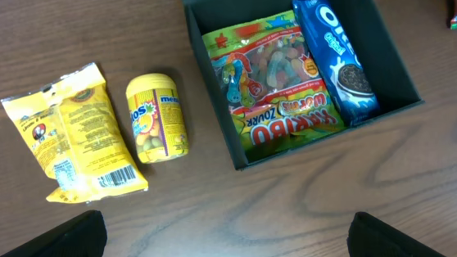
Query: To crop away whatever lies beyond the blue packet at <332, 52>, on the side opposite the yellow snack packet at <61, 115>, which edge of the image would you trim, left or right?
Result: right
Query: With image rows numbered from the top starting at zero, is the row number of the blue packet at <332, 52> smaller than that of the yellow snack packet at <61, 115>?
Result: yes
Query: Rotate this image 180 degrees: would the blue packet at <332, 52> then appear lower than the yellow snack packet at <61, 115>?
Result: yes
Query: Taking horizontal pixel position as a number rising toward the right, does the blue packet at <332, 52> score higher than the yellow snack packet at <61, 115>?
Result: yes
